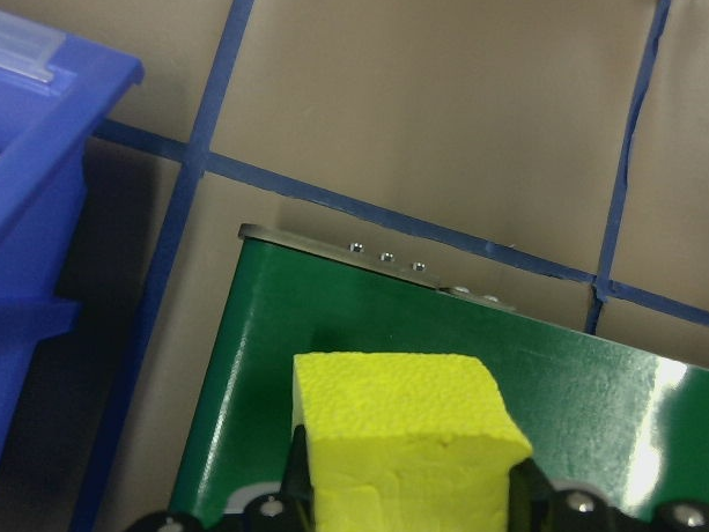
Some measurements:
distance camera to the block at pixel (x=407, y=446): 0.13 m
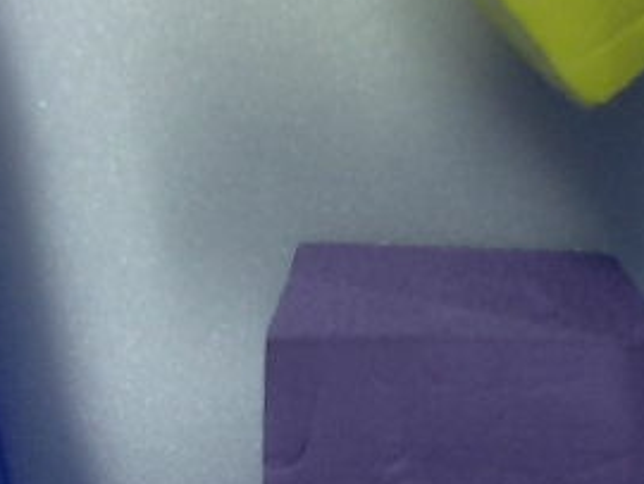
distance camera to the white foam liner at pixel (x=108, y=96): 0.20 m
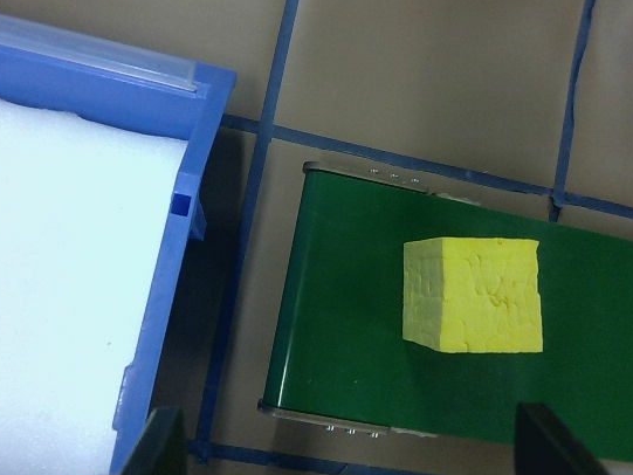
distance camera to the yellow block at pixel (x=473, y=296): 0.31 m
